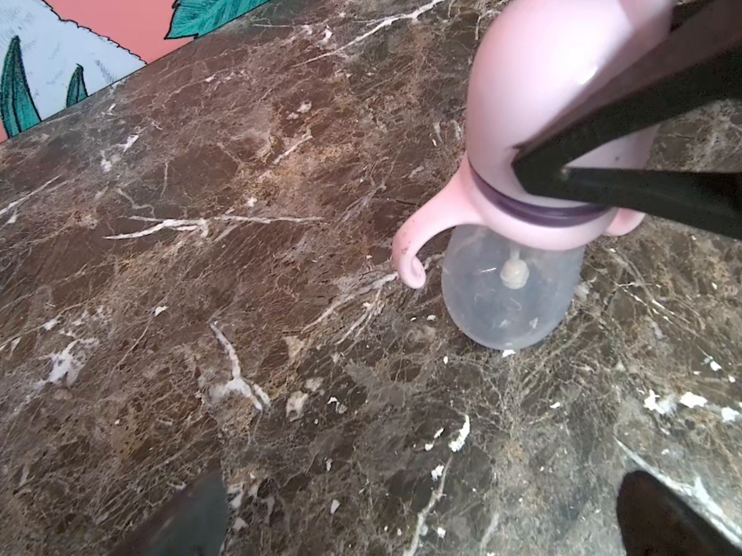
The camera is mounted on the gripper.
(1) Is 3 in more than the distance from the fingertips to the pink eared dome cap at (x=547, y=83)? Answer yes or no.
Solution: No.
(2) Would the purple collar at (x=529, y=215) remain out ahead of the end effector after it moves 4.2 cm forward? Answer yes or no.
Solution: Yes.
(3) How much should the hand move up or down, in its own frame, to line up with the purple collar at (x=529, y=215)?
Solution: Up 1.5 in.
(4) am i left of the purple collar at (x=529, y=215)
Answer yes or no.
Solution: Yes.
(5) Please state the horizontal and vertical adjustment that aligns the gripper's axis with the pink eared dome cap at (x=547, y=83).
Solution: Right 1.5 in and up 3.1 in.
